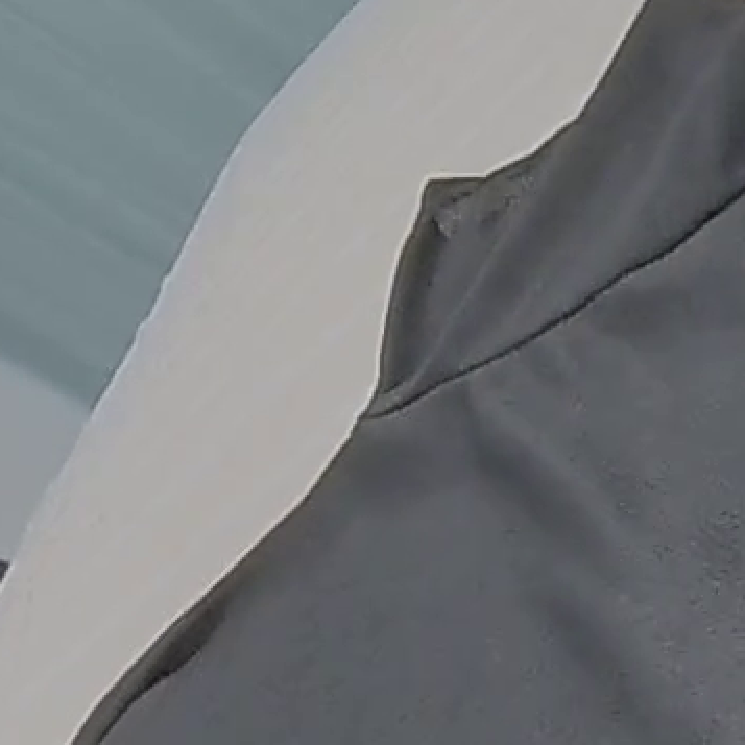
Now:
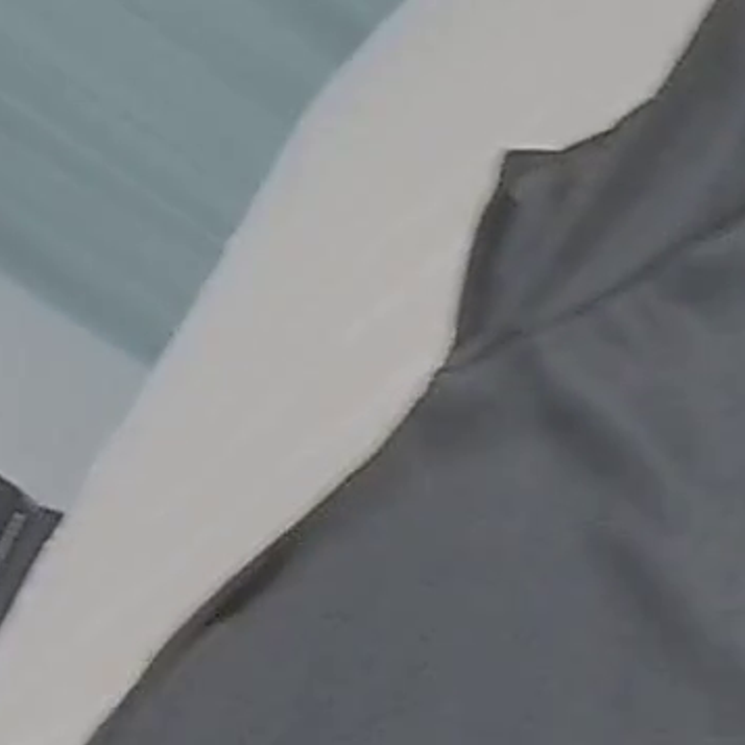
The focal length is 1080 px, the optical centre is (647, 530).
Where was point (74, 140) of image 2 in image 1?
[5, 185]
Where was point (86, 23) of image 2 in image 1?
[14, 66]
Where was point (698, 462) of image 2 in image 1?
[643, 508]
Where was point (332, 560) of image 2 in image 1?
[267, 618]
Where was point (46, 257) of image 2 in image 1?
out of view
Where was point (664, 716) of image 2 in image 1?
out of view
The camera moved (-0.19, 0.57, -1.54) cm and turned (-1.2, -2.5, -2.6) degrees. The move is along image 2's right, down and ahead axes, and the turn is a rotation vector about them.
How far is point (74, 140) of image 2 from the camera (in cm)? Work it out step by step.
Match in image 1: (5, 185)
Lens distortion: too large to triangulate
Estimated depth ≈ 206.0 cm
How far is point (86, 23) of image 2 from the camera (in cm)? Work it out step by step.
Match in image 1: (14, 66)
Lens distortion: too large to triangulate
Estimated depth ≈ 180.1 cm
